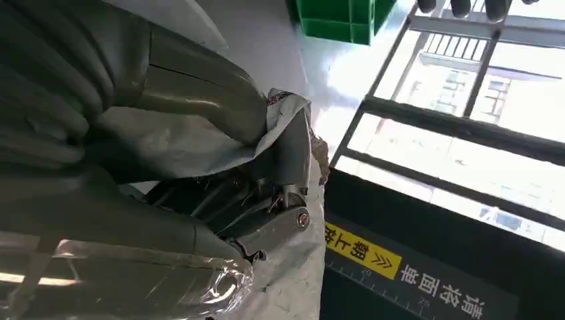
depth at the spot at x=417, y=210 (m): 0.26
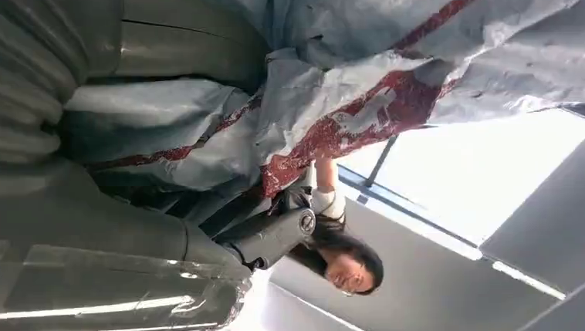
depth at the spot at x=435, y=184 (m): 2.71
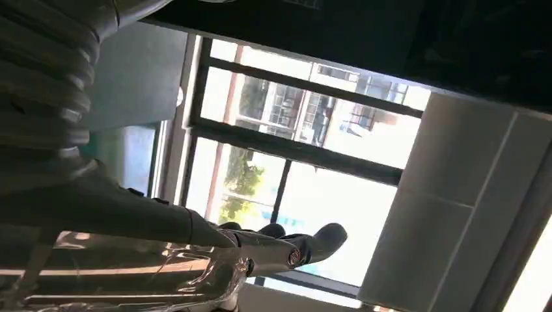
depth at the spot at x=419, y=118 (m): 2.57
